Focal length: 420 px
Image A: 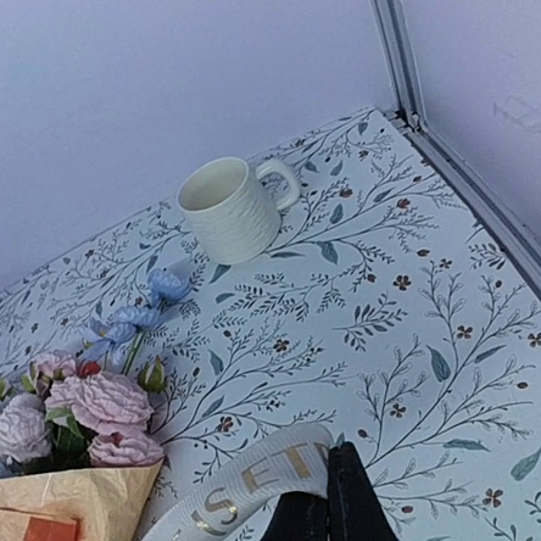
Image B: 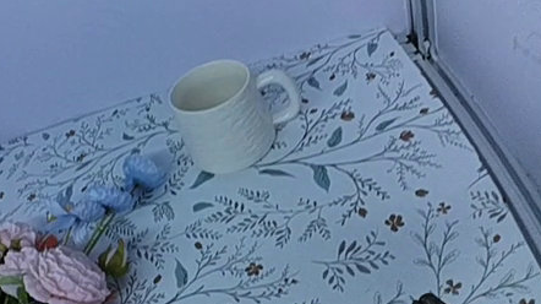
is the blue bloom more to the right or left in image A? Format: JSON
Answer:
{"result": "left"}
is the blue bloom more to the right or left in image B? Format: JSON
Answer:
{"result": "left"}
